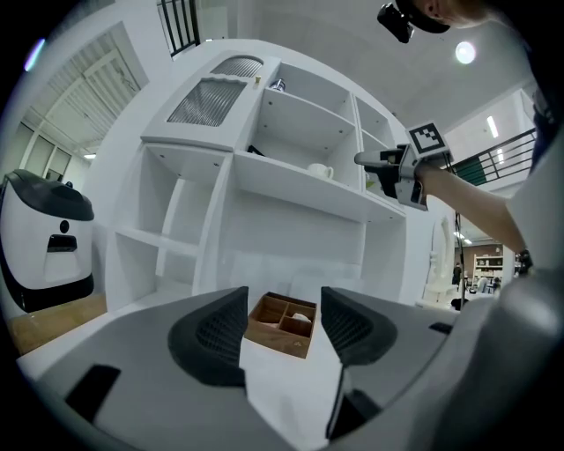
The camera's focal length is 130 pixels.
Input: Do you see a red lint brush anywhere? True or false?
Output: False
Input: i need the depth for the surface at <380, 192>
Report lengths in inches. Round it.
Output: I'd say 23 inches.
